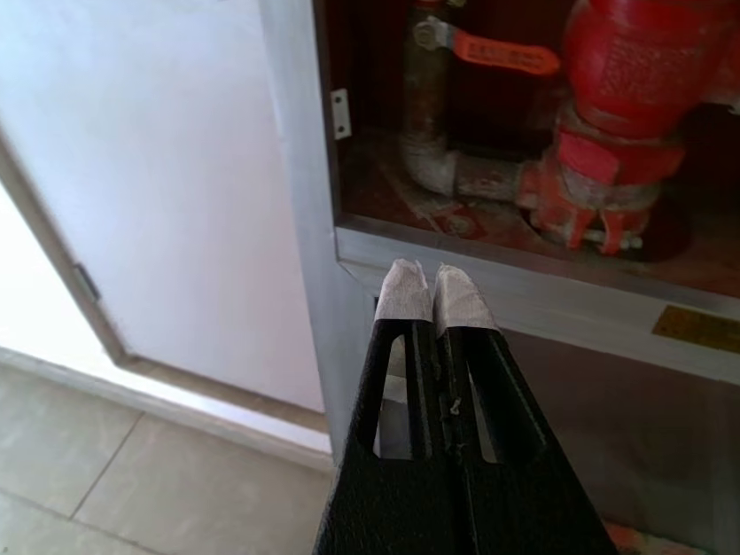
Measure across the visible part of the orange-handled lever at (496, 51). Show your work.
Actual size ≈ 10.6 cm
Edge pixels: (415, 29), (558, 69)
Apparent size = √((558 − 415)² + (69 − 29)²) = 148 px
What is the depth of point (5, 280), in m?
1.208
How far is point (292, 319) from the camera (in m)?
1.005
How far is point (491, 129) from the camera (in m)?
0.548
